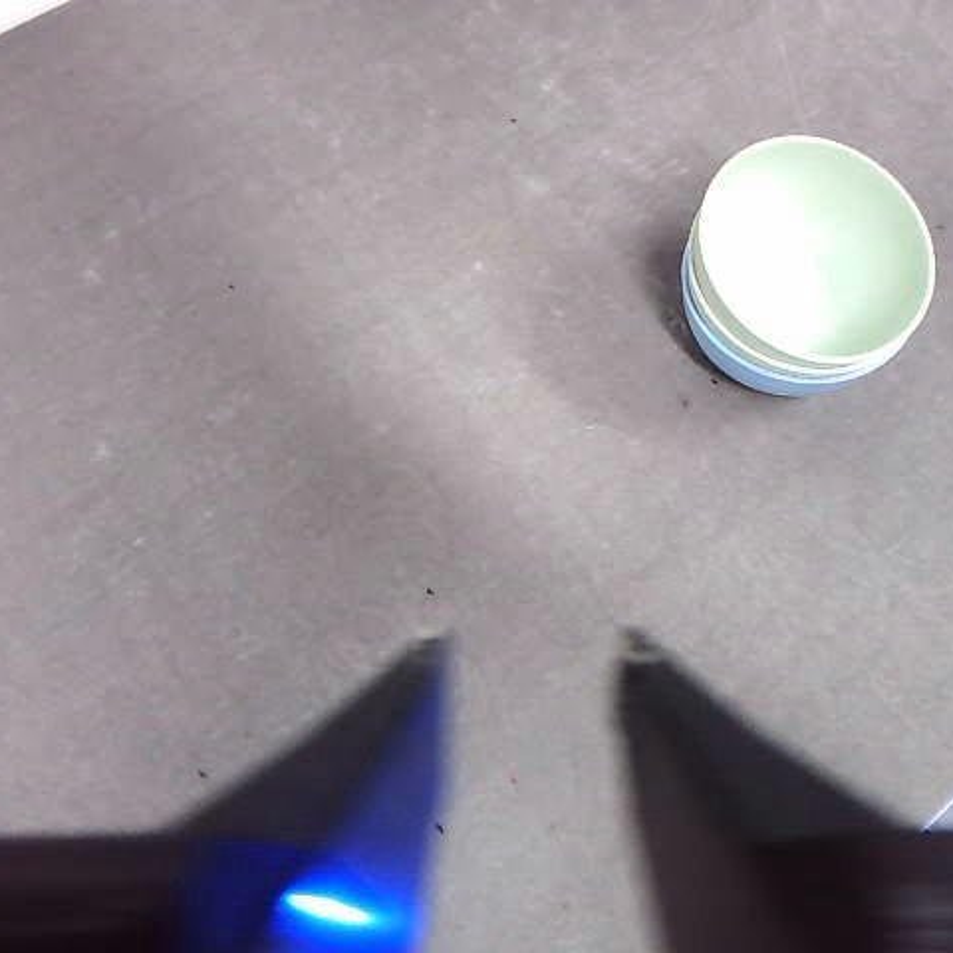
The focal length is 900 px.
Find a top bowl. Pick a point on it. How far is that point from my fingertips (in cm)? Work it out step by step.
Where the fingertips would meet: pixel (532, 659), depth ≈ 13.3 cm
Top bowl: pixel (811, 247), depth ≈ 56.3 cm
Forward = object depth - fingertip depth = 56.3 - 13.3 = 43.0 cm
Right of the fingertips ≈ 17.3 cm
Down from the fingertips ≈ -17.1 cm
Distance = √(forward² + right² + down²) = √(43.0² + 17.3² + (-17.1)²) = 49.4 cm
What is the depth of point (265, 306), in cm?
57.6
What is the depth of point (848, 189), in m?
0.55
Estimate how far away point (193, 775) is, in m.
0.47
